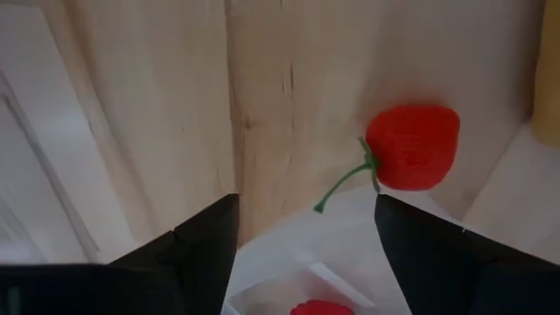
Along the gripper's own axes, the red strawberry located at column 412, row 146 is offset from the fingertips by 4.1 cm right, 2.2 cm up and 1.0 cm forward.
